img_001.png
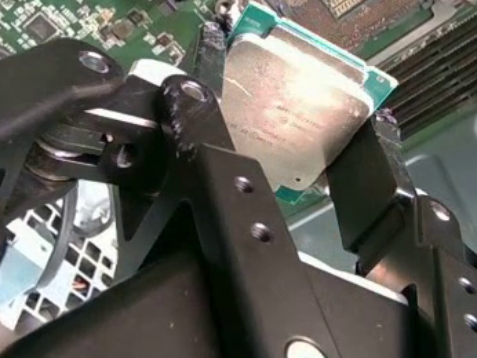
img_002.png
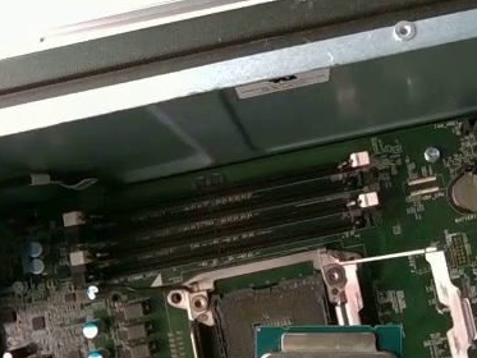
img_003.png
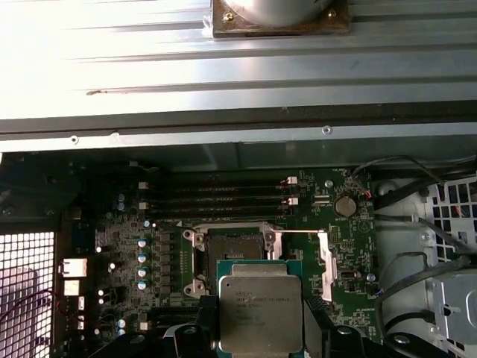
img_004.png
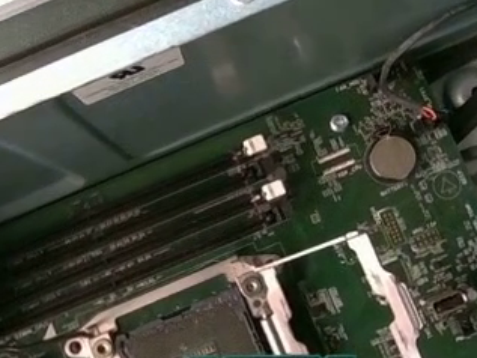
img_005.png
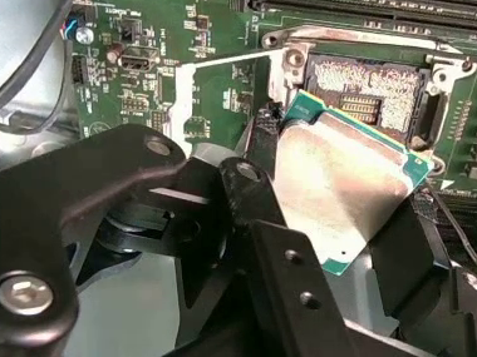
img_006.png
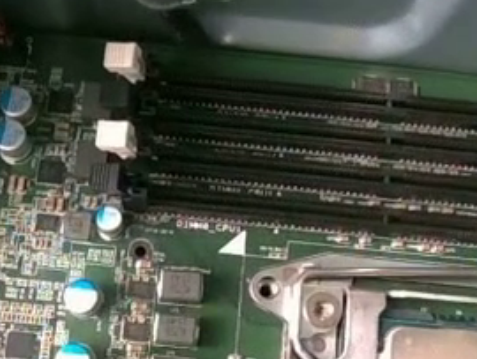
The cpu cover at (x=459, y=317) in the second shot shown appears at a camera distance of 8 in.
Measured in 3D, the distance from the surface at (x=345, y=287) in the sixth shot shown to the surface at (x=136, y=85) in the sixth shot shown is 3 in.
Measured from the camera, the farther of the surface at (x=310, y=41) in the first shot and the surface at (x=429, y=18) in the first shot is the surface at (x=429, y=18) in the first shot.
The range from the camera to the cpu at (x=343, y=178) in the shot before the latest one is 6 in.
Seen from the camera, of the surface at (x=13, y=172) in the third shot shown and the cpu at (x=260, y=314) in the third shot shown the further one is the surface at (x=13, y=172) in the third shot shown.
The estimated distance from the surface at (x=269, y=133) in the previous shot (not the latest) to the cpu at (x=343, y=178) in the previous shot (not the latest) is 1 in.
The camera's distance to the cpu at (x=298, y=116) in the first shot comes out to 6 in.
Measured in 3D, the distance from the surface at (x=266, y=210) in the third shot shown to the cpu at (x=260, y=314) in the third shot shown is 6 in.
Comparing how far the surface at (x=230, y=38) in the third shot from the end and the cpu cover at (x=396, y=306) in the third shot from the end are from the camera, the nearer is the surface at (x=230, y=38) in the third shot from the end.
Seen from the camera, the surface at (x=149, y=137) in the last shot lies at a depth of 7 in.
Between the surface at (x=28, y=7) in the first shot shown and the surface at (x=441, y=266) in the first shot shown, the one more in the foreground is the surface at (x=441, y=266) in the first shot shown.
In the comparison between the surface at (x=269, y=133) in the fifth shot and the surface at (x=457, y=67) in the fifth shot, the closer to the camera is the surface at (x=269, y=133) in the fifth shot.
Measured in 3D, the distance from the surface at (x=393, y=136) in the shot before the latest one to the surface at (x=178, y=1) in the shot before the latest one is 5 in.
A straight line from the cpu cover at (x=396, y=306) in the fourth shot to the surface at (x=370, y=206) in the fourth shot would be 2 in long.
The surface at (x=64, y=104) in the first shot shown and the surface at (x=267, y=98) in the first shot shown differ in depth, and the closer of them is the surface at (x=64, y=104) in the first shot shown.
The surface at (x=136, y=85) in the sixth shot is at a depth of 7 in.
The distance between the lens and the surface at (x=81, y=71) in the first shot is 4 in.
